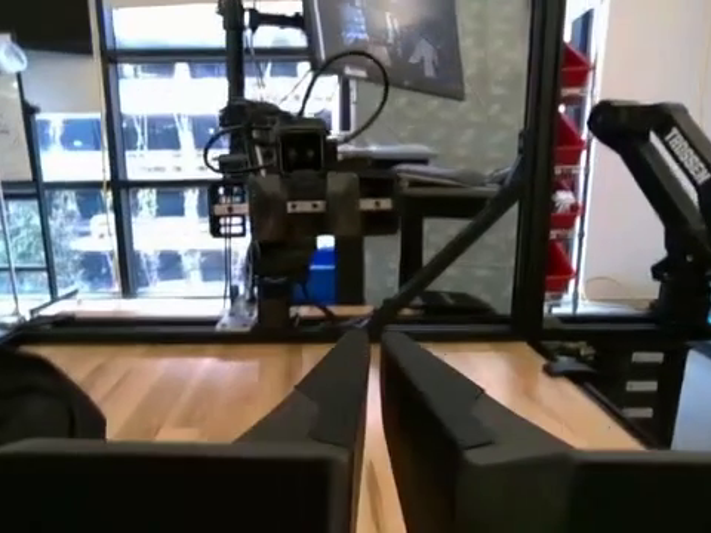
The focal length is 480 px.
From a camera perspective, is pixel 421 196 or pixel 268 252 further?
pixel 421 196

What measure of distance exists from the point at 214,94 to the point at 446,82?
1966 mm

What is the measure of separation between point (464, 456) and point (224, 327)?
1.974 feet

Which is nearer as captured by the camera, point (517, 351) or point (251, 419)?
point (251, 419)

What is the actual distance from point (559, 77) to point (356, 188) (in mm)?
330

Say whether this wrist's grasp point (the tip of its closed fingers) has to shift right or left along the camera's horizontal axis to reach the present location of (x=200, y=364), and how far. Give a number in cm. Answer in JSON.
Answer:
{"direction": "left", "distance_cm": 18.5}

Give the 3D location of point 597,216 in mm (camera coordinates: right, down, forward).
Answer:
(1317, -270, 2679)

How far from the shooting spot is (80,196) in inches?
108.47

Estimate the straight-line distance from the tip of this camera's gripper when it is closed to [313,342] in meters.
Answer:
0.520

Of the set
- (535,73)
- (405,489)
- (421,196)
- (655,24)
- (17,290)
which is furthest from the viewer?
(17,290)

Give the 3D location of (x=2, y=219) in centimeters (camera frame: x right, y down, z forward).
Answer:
(-208.6, -27.6, 270.5)

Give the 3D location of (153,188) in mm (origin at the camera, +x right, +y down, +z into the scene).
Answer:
(-1205, -463, 2794)

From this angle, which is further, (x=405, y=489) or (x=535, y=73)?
(x=535, y=73)

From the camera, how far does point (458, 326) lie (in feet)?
2.148

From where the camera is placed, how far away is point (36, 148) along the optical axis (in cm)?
264.2

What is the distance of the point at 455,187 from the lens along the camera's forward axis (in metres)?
0.968

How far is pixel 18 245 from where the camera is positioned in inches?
109.10

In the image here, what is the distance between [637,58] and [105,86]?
276.2 centimetres

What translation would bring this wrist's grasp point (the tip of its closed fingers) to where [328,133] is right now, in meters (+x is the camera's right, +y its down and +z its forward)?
(-0.032, -0.149, 0.359)

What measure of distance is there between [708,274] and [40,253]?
3205 mm

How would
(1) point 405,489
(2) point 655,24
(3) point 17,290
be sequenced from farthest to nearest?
(3) point 17,290, (2) point 655,24, (1) point 405,489

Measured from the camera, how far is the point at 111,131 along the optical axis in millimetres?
2697

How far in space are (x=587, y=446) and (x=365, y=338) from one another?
0.396m

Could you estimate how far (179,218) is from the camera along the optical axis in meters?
2.843

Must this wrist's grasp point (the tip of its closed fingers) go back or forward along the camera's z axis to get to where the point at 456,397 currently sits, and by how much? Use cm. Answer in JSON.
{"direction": "back", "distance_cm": 3.7}

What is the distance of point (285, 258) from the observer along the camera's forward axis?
63.6cm

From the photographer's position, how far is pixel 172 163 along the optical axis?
2.774 metres
